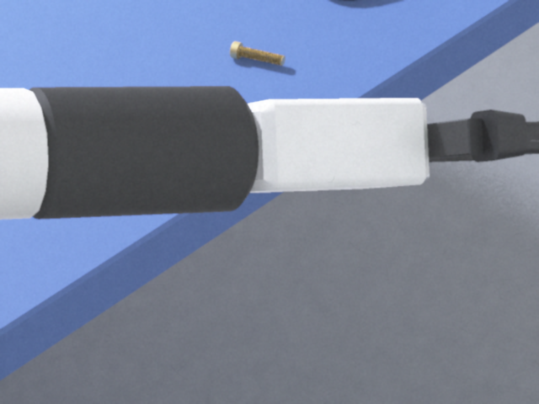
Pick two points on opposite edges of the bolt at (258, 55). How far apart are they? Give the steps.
Physical size ~ 3.1 cm
Opposite edges: (230, 48), (284, 62)
Size in the image = sqrt((284 - 230)**2 + (62 - 48)**2) = 56 px
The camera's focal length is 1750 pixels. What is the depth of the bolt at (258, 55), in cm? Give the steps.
Depth = focal length * physical size / size in the image = 1750 * 3.1 / 56 = 96.9 cm
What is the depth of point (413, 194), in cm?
216.4
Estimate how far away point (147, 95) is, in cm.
57.0
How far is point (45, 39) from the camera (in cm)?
96.5
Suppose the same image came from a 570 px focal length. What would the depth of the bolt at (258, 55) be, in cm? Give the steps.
Depth = focal length * physical size / size in the image = 570 * 3.1 / 56 = 31.6 cm
